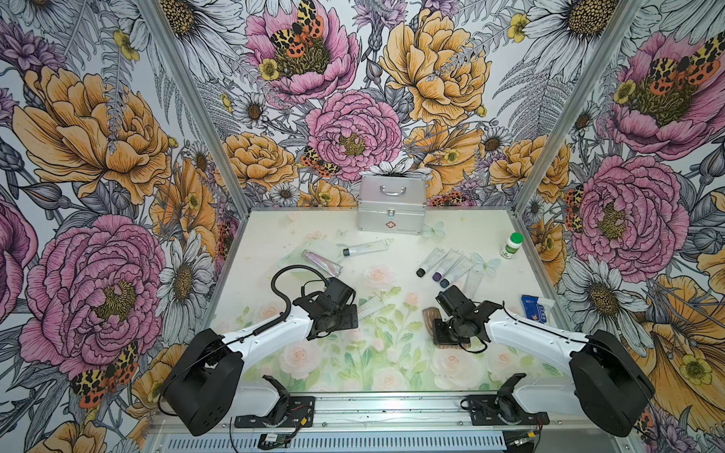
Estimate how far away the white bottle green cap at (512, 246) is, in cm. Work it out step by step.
Real span ≈ 10.8 cm
Edge pixels: (505, 258), (520, 233)
Apparent span = sqrt((520 - 505)^2 + (258 - 233)^2) = 29 px
Focal length ≈ 290 px
Depth = focal length * real span / apparent span = 290 * 10.8 / 29 = 108.0 cm
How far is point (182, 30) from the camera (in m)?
0.771
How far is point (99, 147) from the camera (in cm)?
59.6
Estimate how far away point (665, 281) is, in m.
0.654
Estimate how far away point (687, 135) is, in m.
0.608
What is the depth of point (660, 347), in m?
0.669
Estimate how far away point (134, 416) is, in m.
0.683
